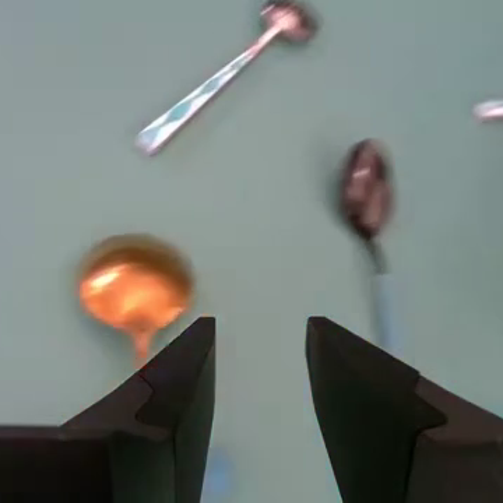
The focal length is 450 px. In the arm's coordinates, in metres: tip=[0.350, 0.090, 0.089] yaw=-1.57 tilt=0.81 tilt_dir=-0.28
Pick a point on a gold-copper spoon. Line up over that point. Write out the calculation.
Gold-copper spoon: at (134, 288)
Spot straight below the gripper: (173, 393)
Error right in the image ≈ -0.022 m
Error up in the image ≈ 0.045 m
Image right, in the arm's axes = (cos(yaw), sin(yaw)) = (cos(-1.57), sin(-1.57)) = (0.001, -1.000)
Image up, in the arm's axes = (-sin(yaw), cos(yaw)) = (1.000, 0.001)
Move = error right × image right + error up × image up = -0.022 × (0.001, -1.000) + 0.045 × (1.000, 0.001) = (0.045, 0.022) m
Goal = tip + move = (0.350, 0.090) + (0.045, 0.022) = (0.395, 0.112) m
Distance to move = √(0.045² + 0.022²) = 0.050 m
Lined up before moving (within 0.02 m)? 0.050 ≥ 0.02, so no
